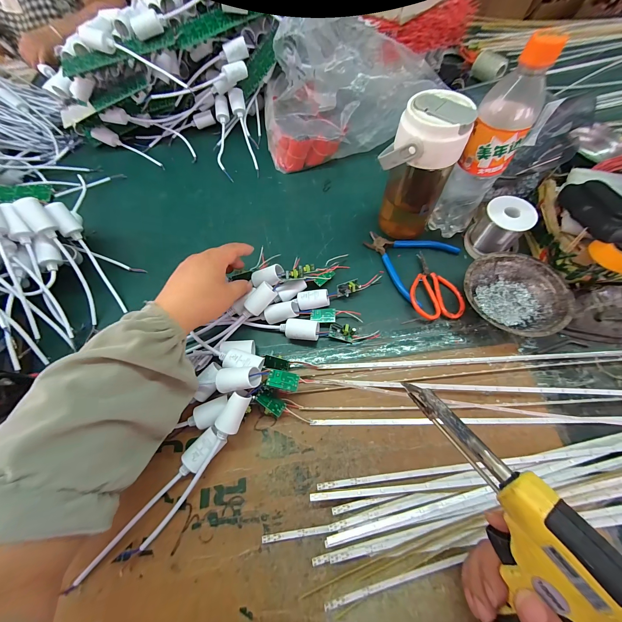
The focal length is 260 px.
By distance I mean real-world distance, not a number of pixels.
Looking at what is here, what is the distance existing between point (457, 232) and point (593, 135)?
38.0 cm

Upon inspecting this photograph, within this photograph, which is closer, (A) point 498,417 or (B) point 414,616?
(B) point 414,616

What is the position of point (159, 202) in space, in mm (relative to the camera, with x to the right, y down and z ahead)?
(-297, -213, 515)

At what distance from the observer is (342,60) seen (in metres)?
0.465

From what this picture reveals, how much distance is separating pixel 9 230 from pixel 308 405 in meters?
0.464

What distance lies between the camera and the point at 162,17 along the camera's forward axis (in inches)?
17.50

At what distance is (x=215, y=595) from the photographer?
0.847ft

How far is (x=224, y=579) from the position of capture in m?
0.263

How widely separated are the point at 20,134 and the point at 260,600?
902 millimetres

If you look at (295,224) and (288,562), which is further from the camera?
(295,224)

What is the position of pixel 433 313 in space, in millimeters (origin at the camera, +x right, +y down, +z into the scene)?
(178, 4, 383)

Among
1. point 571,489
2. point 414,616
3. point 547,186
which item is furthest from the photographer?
point 547,186

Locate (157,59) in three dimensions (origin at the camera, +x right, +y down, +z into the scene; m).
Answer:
(-0.293, -0.479, 0.502)

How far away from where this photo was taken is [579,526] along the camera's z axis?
16.8cm

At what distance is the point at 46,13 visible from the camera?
76.9 centimetres

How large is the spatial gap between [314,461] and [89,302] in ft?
1.304

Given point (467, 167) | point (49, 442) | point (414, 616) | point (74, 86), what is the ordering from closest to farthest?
point (49, 442) < point (414, 616) < point (467, 167) < point (74, 86)

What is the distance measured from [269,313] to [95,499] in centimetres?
24.4

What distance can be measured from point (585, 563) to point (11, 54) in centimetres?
158.5

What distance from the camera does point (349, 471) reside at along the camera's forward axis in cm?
30.1

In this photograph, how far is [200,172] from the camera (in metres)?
0.547

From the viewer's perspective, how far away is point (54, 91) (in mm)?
513

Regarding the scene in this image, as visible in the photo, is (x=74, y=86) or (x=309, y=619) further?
(x=74, y=86)
